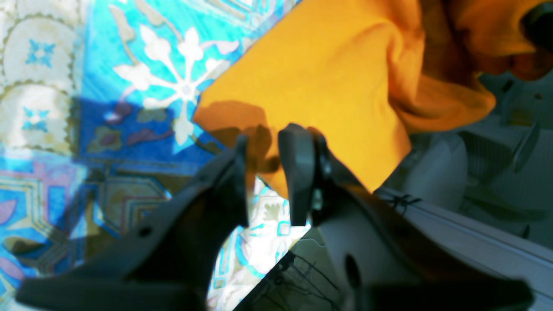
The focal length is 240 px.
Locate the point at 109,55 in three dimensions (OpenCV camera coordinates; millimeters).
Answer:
(-82, -49, 111)

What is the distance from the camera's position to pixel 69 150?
0.11 metres

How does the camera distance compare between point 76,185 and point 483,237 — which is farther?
point 483,237

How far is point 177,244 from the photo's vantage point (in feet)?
0.21

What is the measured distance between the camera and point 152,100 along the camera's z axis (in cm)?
12.5

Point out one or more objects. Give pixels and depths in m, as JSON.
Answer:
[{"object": "T-shirt", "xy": [319, 90], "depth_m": 0.162}]

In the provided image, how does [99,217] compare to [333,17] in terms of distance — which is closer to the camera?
[99,217]

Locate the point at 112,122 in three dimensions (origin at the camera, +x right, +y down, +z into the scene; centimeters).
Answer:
(-8.5, -1.8, 11.8)

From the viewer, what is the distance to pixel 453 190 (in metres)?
1.10

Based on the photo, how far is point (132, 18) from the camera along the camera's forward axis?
0.11 meters

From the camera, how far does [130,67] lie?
117 mm

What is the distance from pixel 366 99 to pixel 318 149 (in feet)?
0.41

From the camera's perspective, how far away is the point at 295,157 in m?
0.08

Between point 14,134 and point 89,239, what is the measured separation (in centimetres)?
6.1

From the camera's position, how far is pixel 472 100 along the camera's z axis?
21.8 centimetres

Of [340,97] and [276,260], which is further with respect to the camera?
[276,260]

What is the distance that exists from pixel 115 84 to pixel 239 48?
71mm

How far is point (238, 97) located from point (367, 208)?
0.328 feet
